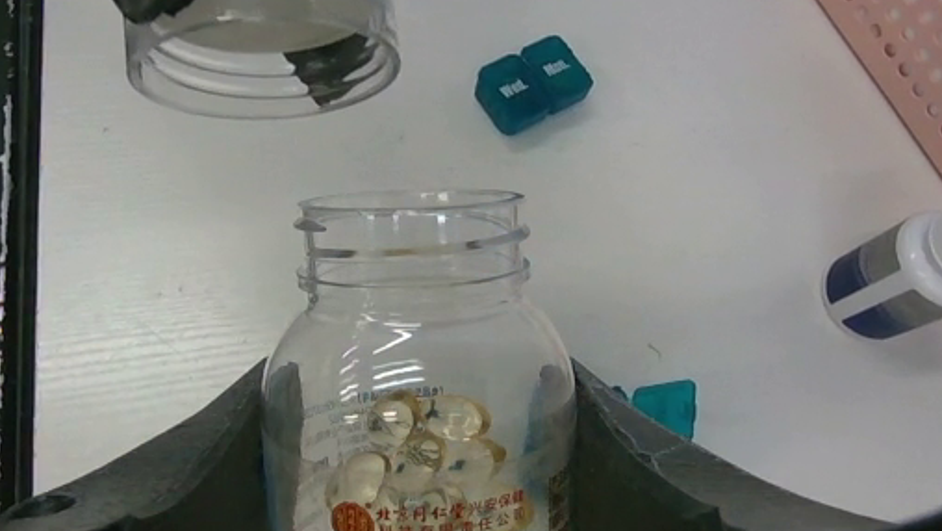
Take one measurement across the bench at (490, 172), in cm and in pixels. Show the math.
Physical size ≈ 51.3 cm
Opposite edges: (40, 164), (940, 180)
Apparent size = √((940 − 40)² + (180 − 164)²) = 900 px
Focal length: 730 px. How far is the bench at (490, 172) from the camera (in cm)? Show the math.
Depth = focal length × physical size ÷ apparent size = 730 × 51.3 ÷ 900 = 41.6 cm
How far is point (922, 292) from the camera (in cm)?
33.7
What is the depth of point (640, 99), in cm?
42.8
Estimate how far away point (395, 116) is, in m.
0.406
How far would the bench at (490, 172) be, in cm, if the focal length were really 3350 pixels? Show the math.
Depth = focal length × physical size ÷ apparent size = 3350 × 51.3 ÷ 900 = 190.9 cm
